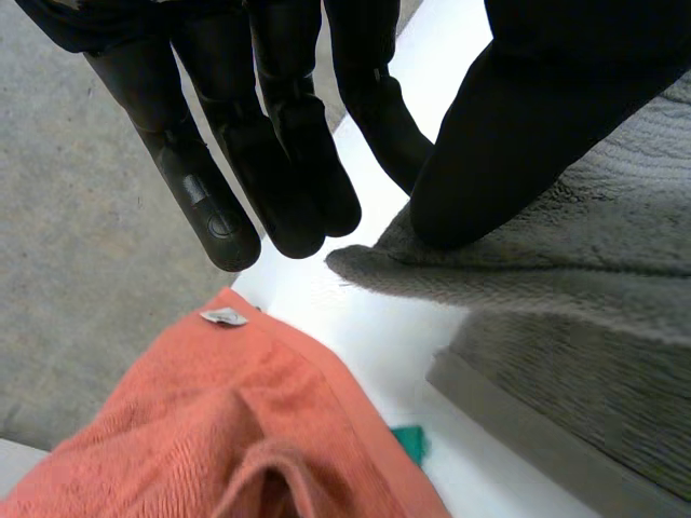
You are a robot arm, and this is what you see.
Does the small white tag at x=224, y=315 appear closer to the camera than the surface at x=194, y=448 in this picture?
=> No
Estimate the distance from the camera to the surface at x=274, y=280. Measure in centimeters. Answer in a sentence.
=> The camera is 46.2 centimetres from the surface at x=274, y=280.
Depth comparison between the surface at x=141, y=393 and the surface at x=119, y=221: which is farther? Tell me briefly.
=> The surface at x=119, y=221.
From where this photo was taken, how far away is the surface at x=54, y=248 (centimeters)? Answer in a sentence.
=> The surface at x=54, y=248 sits about 48.8 centimetres away.
